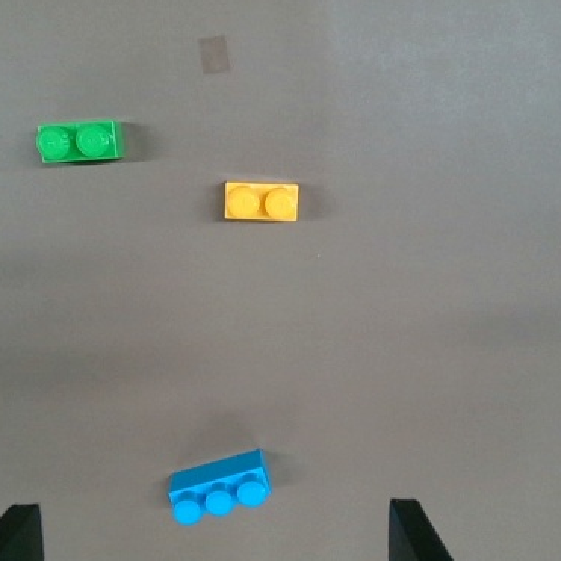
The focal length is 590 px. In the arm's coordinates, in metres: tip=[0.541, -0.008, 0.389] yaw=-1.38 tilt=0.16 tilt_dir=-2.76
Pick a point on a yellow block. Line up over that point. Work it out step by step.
Yellow block: pixel (248, 201)
Going straight down, the gripper lands at: (231, 254)
Offset right in the image ≈ 0.017 m
Offset up in the image ≈ 0.053 m
Image right, in the arm's axes = (cos(yaw), sin(yaw)) = (cos(-1.38), sin(-1.38)) = (0.190, -0.982)
Image up, in the arm's axes = (-sin(yaw), cos(yaw)) = (0.982, 0.190)
Move = offset right · image right + offset up · image up = 0.017 · (0.190, -0.982) + 0.053 · (0.982, 0.190) = (0.055, -0.007) m
New position = tip + move = (0.541, -0.008) + (0.055, -0.007) = (0.596, -0.015) m
Distance to move = √(0.055² + (-0.007)²) = 0.055 m
Lined up to begin with (within 0.02 m)? 0.055 ≥ 0.02, so no
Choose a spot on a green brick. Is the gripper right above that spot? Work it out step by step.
Green brick: pixel (80, 141)
Going straight down, the gripper lands at: (231, 254)
Offset right in the image ≈ -0.118 m
Offset up in the image ≈ 0.105 m
Image right, in the arm's axes = (cos(yaw), sin(yaw)) = (cos(-1.38), sin(-1.38)) = (0.190, -0.982)
Image up, in the arm's axes = (-sin(yaw), cos(yaw)) = (0.982, 0.190)
Move = offset right · image right + offset up · image up = -0.118 · (0.190, -0.982) + 0.105 · (0.982, 0.190) = (0.081, 0.136) m
New position = tip + move = (0.541, -0.008) + (0.081, 0.136) = (0.622, 0.128) m
Distance to move = √(0.081² + 0.136²) = 0.158 m
Lined up (within 0.02 m)? 0.158 ≥ 0.02, so no
